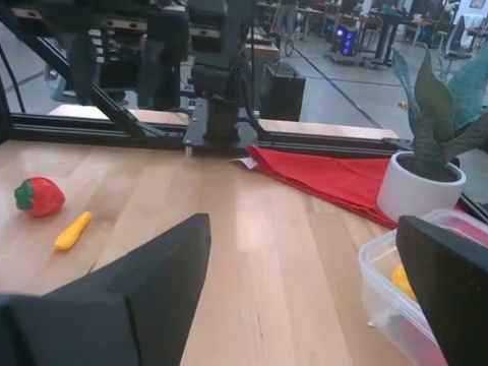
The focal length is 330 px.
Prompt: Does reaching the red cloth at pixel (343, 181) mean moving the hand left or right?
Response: Right

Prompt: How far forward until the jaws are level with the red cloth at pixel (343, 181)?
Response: 39.8 centimetres

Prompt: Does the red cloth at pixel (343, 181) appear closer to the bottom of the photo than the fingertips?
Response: No

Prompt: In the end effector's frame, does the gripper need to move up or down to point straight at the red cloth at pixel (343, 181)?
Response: Down

